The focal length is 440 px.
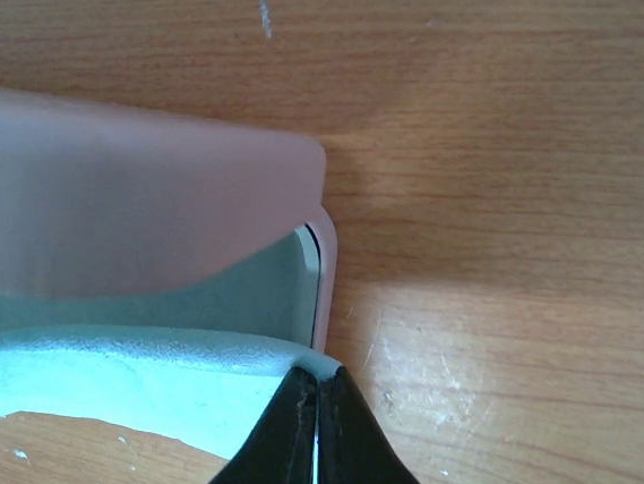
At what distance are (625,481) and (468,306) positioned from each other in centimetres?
6.1

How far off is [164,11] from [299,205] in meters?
0.059

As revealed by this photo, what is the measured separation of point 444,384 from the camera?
0.120 m

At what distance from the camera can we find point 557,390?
11.3 cm

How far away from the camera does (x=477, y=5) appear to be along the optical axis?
91 mm

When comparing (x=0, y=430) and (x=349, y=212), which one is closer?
(x=349, y=212)

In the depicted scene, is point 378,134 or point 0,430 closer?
point 378,134

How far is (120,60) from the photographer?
11.5 cm

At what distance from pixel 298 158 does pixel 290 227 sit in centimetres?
1.7

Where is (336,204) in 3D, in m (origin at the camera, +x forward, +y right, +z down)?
(0.112, 0.004, -0.009)

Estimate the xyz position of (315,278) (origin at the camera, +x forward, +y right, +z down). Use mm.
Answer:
(115, -2, 9)

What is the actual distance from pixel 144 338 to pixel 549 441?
107 millimetres

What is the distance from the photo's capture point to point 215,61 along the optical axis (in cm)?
10.9

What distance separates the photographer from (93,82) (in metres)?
0.119

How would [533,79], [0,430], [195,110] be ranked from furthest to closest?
[0,430], [195,110], [533,79]

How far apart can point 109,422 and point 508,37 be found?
17.1 centimetres

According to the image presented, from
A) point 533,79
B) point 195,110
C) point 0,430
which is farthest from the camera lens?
point 0,430

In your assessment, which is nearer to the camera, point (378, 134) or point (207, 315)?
point (378, 134)

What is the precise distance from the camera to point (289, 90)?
106 millimetres

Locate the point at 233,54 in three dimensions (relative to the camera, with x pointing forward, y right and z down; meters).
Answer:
(0.107, -0.022, -0.046)

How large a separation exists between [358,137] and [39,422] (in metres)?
0.165

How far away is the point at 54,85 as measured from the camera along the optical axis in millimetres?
122

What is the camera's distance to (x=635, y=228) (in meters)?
0.097
